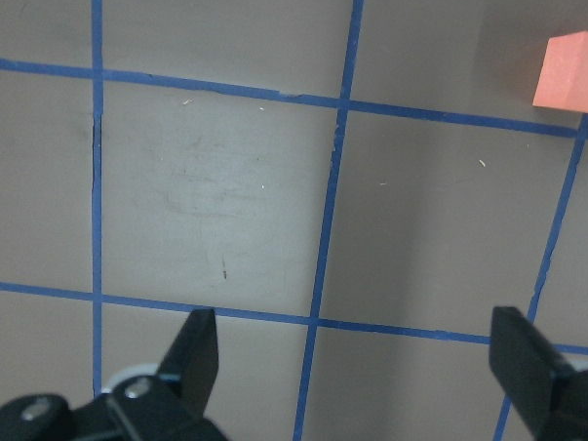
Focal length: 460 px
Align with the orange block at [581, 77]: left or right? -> right
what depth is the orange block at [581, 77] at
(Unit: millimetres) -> 382
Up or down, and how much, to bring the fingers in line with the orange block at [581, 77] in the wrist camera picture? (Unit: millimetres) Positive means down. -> -97
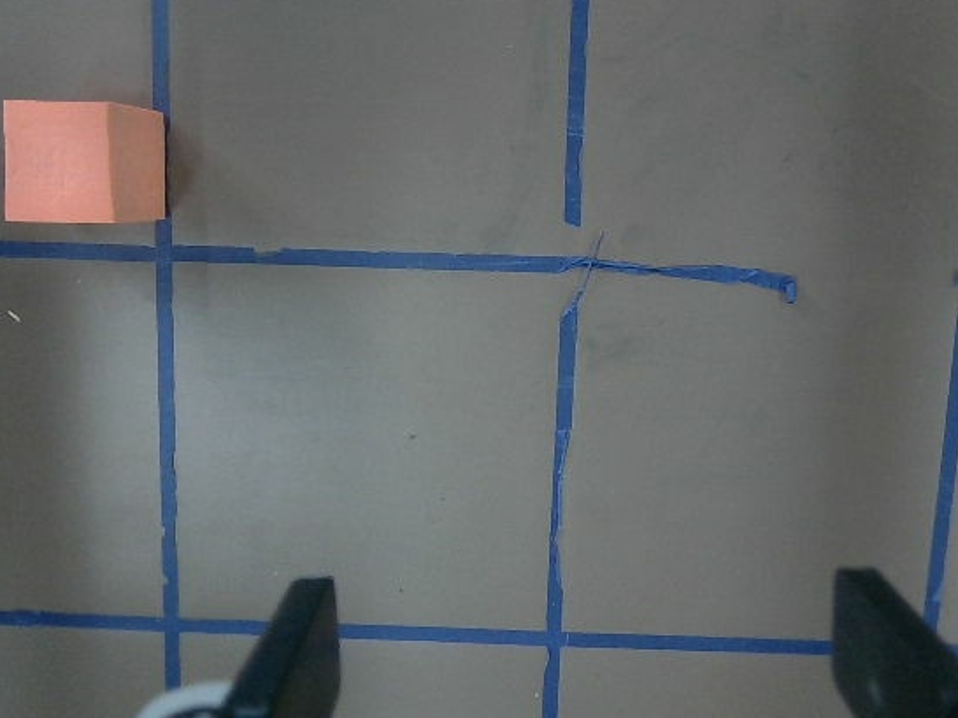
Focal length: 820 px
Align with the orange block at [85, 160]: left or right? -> left
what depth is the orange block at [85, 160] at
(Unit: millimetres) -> 425
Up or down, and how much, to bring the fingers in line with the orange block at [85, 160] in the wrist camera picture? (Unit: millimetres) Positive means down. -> -102
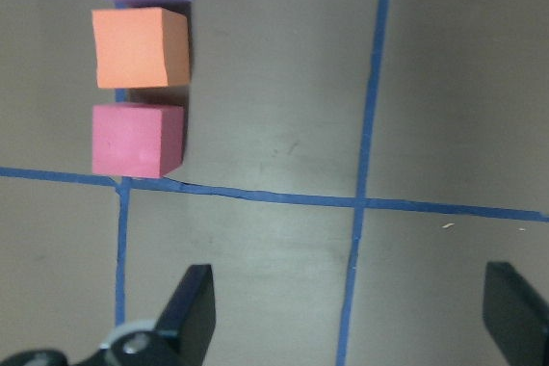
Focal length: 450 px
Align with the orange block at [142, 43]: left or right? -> left
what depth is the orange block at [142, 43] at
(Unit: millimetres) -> 361
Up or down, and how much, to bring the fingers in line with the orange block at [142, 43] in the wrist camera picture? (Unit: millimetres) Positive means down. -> -90
